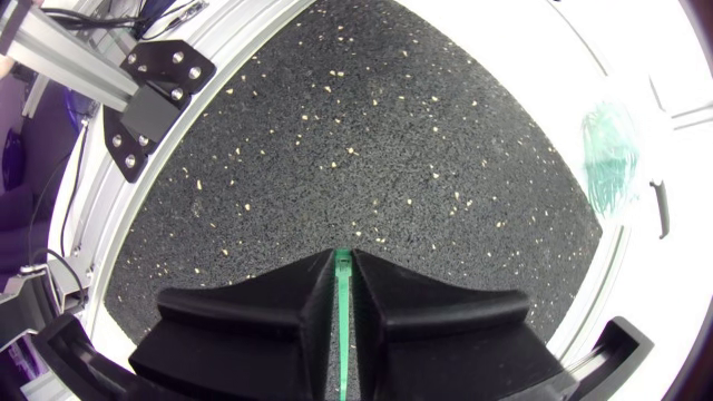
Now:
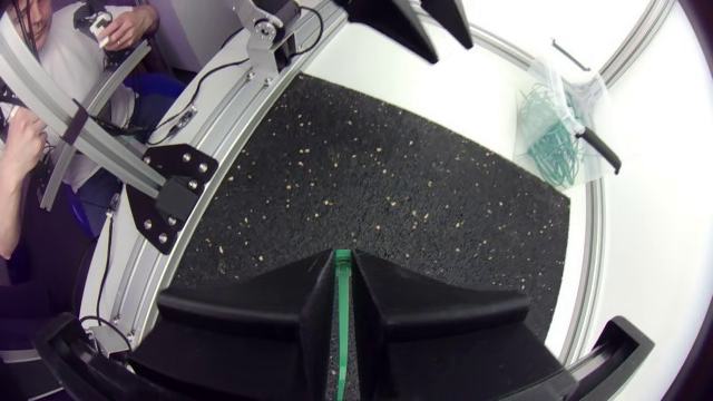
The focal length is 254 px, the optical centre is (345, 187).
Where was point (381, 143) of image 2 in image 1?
[439, 91]
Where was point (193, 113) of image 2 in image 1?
[203, 5]
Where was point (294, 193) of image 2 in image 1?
[310, 127]
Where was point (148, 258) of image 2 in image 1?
[113, 184]
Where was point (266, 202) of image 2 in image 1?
[270, 132]
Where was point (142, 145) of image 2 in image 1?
[132, 40]
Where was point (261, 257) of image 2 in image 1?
[247, 206]
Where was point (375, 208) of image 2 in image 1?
[413, 176]
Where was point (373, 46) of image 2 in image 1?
out of view
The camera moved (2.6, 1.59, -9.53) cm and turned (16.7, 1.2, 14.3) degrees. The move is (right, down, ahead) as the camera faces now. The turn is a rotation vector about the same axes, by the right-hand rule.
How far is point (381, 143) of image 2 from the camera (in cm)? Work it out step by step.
Match in image 1: (439, 91)
Lens distortion: too large to triangulate
Estimated depth ≈ 37.9 cm
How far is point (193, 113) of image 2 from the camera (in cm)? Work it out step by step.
Match in image 1: (203, 5)
Lens distortion: too large to triangulate
Estimated depth ≈ 39.8 cm
